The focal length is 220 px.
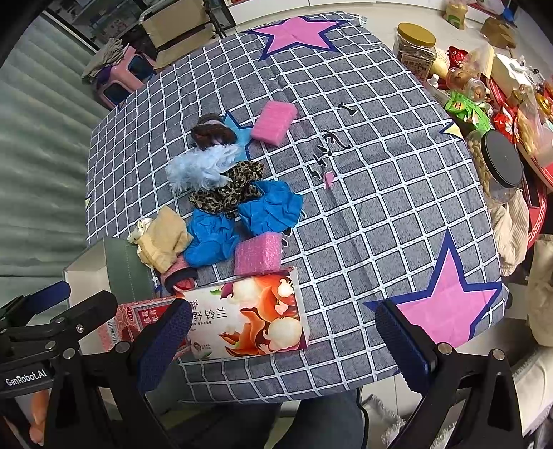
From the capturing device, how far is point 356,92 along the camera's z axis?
1.002 ft

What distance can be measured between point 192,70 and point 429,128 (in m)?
0.50

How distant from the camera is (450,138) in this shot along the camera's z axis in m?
0.25

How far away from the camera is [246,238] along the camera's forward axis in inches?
11.39

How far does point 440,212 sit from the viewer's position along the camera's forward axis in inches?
9.92

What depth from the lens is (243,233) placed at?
29.7cm

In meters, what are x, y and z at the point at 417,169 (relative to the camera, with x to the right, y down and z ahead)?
(0.205, -0.083, 0.267)

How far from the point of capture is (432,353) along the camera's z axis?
0.06 m

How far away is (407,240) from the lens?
259 millimetres

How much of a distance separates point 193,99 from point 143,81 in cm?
113.4

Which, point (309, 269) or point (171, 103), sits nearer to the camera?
point (309, 269)

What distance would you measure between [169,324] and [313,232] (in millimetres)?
230

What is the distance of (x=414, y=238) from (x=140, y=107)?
63.6cm

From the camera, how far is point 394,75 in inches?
11.36

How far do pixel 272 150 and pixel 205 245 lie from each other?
6.74 inches

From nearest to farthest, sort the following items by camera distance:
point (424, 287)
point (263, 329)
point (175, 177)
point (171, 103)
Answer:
point (263, 329) → point (424, 287) → point (175, 177) → point (171, 103)

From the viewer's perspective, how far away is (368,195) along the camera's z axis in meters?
0.28

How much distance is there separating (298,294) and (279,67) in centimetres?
39.4

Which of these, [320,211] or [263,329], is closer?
[263,329]

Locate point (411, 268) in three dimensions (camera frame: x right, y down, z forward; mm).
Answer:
(180, 57, 252)

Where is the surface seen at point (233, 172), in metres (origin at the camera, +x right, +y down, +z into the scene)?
(-0.058, -0.069, 0.285)

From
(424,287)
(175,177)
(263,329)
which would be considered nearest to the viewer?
(263,329)

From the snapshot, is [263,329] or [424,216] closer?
[263,329]
